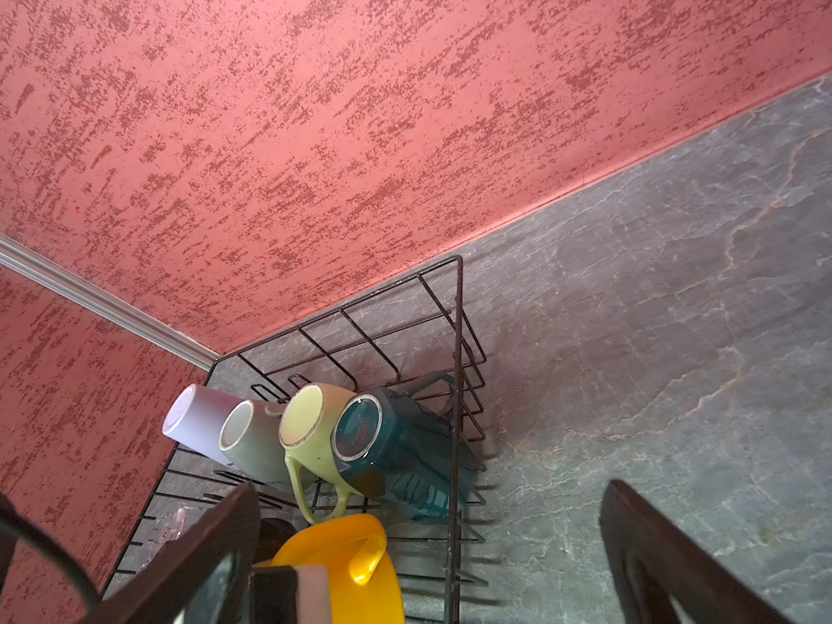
Prompt: How far must the fingertips go to be at the lilac tumbler? No need to be exact. Tell me briefly.
Response: From the end effector fingertips to the lilac tumbler it is 17 in.

Prompt: quick check: the mug at column 314, row 408 left or right of the tool tip
Tell me briefly.
Response: Relative to the gripper, the mug at column 314, row 408 is on the left.

Prompt: distance from camera to the mug at column 314, row 408? No need to be exact. Tell me briefly.
Response: The camera sees the mug at column 314, row 408 at a depth of 12 in.

